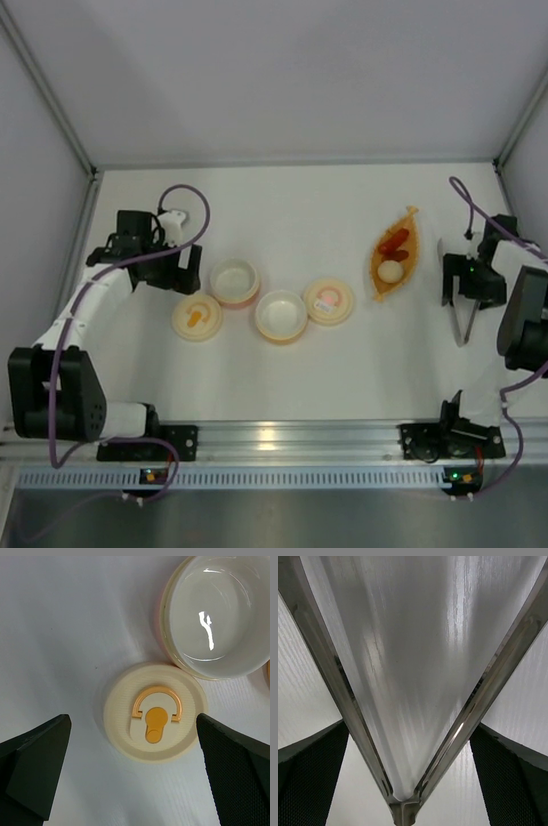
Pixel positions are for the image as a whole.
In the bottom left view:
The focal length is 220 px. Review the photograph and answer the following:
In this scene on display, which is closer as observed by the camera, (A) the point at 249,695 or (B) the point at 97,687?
(B) the point at 97,687

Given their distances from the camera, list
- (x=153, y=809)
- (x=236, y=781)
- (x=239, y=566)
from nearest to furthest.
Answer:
(x=236, y=781), (x=239, y=566), (x=153, y=809)

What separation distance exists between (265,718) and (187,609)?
16.7cm

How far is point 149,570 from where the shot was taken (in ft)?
0.707

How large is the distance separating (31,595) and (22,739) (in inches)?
6.58

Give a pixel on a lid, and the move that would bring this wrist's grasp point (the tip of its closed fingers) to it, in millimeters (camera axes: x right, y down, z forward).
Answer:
[152, 703], offset (21, -6, 85)

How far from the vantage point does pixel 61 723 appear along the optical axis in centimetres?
13.2

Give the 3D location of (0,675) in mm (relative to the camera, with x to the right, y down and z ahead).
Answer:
(-140, -16, 224)

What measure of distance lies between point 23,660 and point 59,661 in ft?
0.118

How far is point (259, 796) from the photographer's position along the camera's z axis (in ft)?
0.246

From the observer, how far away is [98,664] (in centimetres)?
23.3

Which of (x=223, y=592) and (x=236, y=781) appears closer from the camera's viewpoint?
(x=236, y=781)

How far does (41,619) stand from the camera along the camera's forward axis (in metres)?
0.215

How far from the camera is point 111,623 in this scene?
0.224 metres

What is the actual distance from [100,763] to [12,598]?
199mm

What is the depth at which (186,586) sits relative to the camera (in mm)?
213

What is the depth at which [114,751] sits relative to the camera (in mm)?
260

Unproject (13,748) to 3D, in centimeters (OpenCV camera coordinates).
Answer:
(-4.9, 2.3, 8.7)
